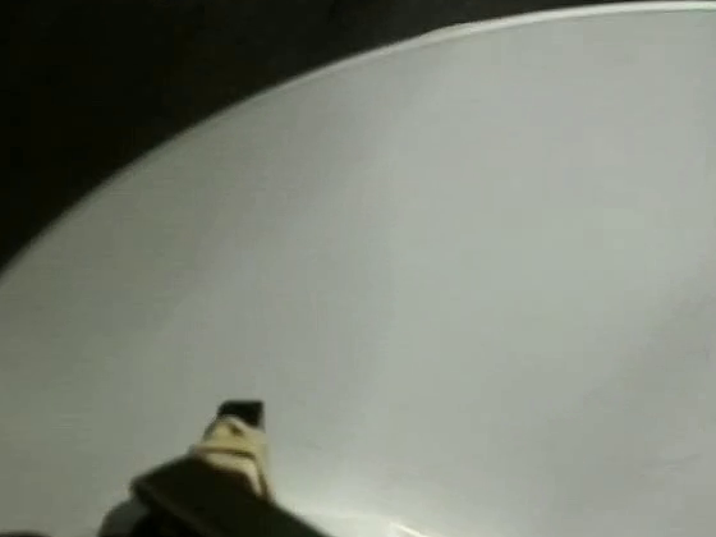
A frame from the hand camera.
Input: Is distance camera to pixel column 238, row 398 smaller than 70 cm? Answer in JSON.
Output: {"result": true}
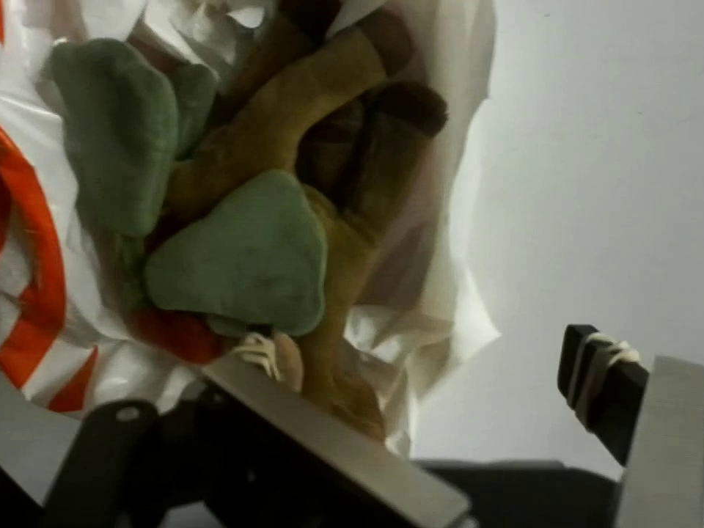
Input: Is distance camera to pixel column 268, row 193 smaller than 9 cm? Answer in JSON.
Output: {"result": false}
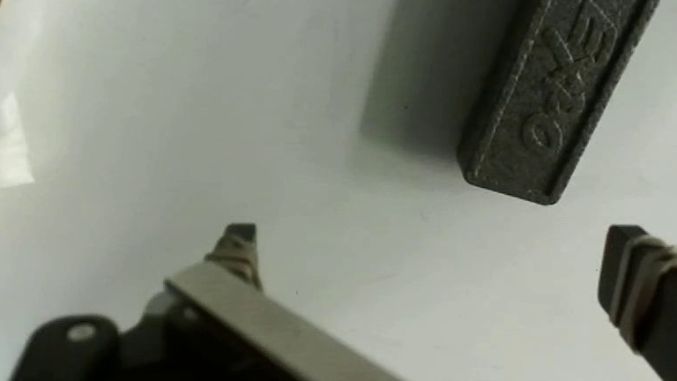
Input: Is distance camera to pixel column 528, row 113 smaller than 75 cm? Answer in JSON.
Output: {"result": true}
